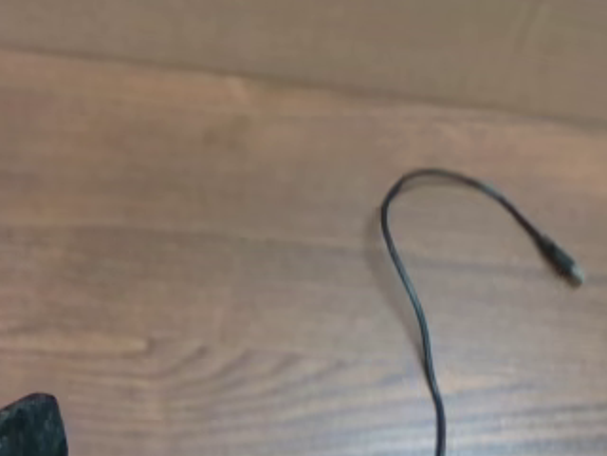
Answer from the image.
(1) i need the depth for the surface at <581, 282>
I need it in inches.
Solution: The surface at <581, 282> has a depth from the camera of 18.2 in.
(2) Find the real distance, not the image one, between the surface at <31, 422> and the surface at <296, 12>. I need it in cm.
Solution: The estimated distance from the surface at <296, 12> to the surface at <31, 422> is 46.3 cm.
